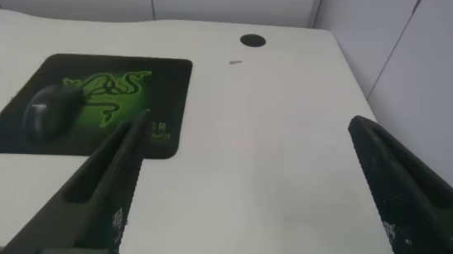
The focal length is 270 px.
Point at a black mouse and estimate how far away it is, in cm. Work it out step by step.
Location: (55, 105)
Edges: (33, 140), (67, 85)
Span in pixels = √((67 − 33)² + (140 − 85)²) = 65 px
True span ≈ 10.0 cm
Depth = focal length × true span ÷ span in pixels = 270 × 10.0 ÷ 65 = 41.5 cm
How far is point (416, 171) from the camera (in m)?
0.089
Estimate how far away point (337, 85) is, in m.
0.509
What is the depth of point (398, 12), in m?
0.419
